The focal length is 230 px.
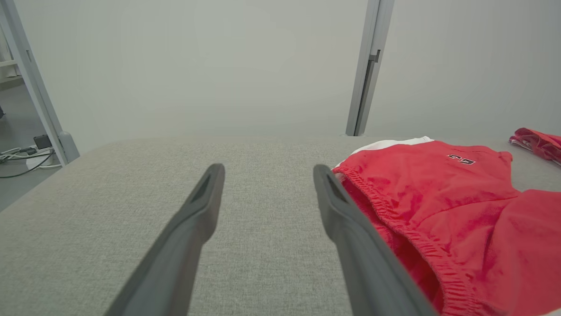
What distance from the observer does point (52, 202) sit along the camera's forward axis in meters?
0.291

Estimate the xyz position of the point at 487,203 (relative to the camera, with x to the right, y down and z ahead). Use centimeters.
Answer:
(23.8, 5.2, 26.3)

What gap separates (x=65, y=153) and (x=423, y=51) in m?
1.287

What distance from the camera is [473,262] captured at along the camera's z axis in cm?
17.2

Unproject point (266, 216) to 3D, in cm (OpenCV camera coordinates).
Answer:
(-1.6, 6.6, 26.5)

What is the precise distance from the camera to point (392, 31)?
2.100 feet

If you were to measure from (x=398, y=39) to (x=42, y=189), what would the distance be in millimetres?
855

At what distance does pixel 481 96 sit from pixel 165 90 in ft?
3.311

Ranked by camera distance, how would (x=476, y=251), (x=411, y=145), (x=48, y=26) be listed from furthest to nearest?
(x=48, y=26) > (x=411, y=145) > (x=476, y=251)

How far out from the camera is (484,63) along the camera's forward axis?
681 mm

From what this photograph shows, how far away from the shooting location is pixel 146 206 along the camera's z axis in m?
0.278

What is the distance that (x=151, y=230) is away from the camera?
0.247 m

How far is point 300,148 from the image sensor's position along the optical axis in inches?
16.31

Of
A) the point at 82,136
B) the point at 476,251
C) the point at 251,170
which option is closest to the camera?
the point at 476,251

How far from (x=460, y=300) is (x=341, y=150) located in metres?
0.287

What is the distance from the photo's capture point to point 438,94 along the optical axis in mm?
730

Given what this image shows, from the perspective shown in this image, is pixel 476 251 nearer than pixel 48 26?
Yes

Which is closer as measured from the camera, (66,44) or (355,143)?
(355,143)

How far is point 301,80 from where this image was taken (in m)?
0.707

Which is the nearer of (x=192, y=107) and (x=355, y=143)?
(x=355, y=143)

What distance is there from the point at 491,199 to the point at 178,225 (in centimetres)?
34.4

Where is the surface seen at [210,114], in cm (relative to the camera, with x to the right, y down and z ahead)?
(-23.0, -14.6, 76.3)

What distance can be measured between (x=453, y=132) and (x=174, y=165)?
0.876 metres
